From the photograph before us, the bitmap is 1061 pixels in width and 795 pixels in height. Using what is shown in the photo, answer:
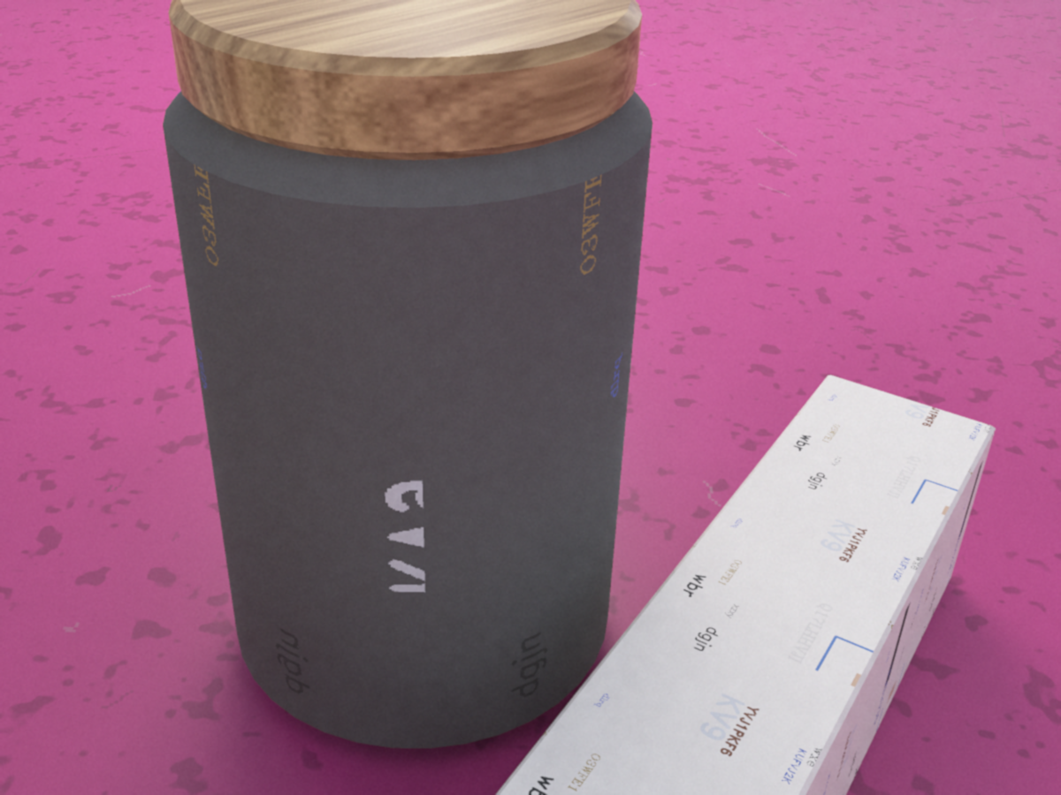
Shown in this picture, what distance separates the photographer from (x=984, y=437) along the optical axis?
25.8 cm

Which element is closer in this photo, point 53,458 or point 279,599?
point 279,599

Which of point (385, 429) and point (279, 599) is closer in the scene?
point (385, 429)

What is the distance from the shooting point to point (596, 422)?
209mm

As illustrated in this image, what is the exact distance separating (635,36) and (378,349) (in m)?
0.064

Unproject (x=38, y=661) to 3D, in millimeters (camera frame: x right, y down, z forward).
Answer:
(-107, 57, 255)

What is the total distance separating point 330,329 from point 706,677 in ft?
0.277

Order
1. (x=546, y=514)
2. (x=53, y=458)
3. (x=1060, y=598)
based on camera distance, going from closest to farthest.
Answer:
(x=546, y=514) < (x=1060, y=598) < (x=53, y=458)

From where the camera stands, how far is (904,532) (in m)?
0.229

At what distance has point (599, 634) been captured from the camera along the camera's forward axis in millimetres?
251

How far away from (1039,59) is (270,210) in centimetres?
60.1

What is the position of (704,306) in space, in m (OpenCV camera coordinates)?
(0.059, -0.031, 0.400)

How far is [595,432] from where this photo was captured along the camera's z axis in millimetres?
211

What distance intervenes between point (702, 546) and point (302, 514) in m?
0.075

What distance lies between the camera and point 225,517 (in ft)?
0.743

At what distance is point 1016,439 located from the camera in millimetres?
339

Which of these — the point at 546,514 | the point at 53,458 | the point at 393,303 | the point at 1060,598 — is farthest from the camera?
the point at 53,458

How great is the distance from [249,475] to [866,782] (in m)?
0.136

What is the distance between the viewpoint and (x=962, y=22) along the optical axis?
0.714 m

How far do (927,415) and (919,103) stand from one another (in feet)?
1.211

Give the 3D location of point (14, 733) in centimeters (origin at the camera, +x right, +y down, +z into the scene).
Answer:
(-10.5, 6.8, 23.9)

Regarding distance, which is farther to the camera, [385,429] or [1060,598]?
[1060,598]

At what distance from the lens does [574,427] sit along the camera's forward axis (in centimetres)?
20.4
